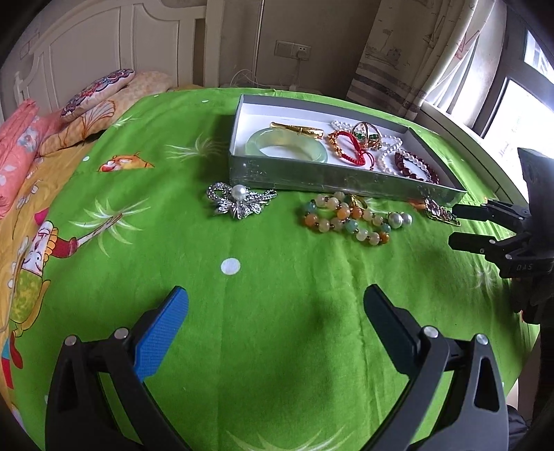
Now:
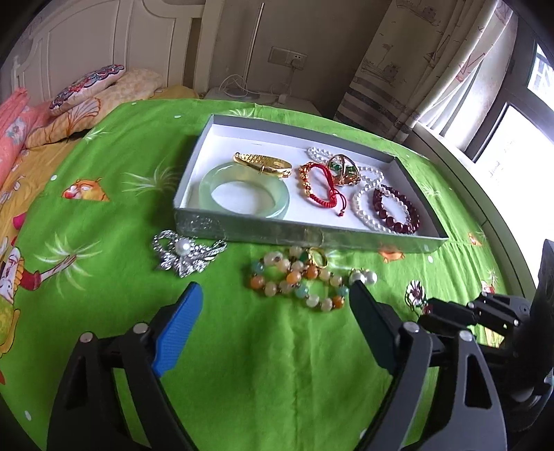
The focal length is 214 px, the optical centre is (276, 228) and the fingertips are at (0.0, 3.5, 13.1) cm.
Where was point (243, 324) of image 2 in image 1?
[303, 257]
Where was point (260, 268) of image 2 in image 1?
[312, 207]
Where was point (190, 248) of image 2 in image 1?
[246, 193]
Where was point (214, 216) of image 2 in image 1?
[268, 162]
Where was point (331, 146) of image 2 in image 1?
[351, 119]
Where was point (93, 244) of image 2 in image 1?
[141, 201]
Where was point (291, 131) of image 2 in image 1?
[314, 107]
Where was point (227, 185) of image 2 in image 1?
[268, 148]
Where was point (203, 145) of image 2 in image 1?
[239, 118]
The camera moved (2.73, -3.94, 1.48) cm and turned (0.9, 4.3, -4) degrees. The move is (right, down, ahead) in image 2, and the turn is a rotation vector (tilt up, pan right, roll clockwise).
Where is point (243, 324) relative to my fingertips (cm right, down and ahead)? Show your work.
Same point in image 1: (303, 257)
Lens distortion: too large to triangulate
Estimated depth ≈ 12.7 cm
Right of the camera ≈ -2.1 cm
Down from the camera ≈ 6.1 cm
From the fingertips = (right, down, depth) - fingertips = (-2.1, 6.1, 12.7) - (0.0, 3.5, 13.1) = (-2.1, 2.6, -0.4) cm
Would closing now pinch that exact spot? no
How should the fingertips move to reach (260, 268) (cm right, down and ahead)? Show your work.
Same point in image 1: (312, 207)
Lens distortion: small
With the camera's turn undone = (312, 207) rotated by (-0.9, -4.3, 4) degrees = (297, 213)
Shift in y = 213 - 268 = -55 px
Pixels from centre = 213 - 228 = -15 px
Depth = (focal length · move down - pixels from centre · move ahead) / shift = (214 · (-3.94) - (-15) · 1.48) / (-55) = (-843.16 - (-22.2)) / (-55) = -820.96 / (-55) = 14.9 cm
Right of the camera = (x - centre x) · depth / focal length = (260 - 276) · 14.9 / 214 = -1.1 cm
Down from the camera = (y - centre y) · depth / focal length = (268 - 228) · 14.9 / 214 = 2.8 cm
From the fingertips = (right, down, depth) - fingertips = (-1.1, 2.8, 14.9) - (0.0, 3.5, 13.1) = (-1.1, -0.7, 1.8) cm
Would closing now pinch that exact spot? no
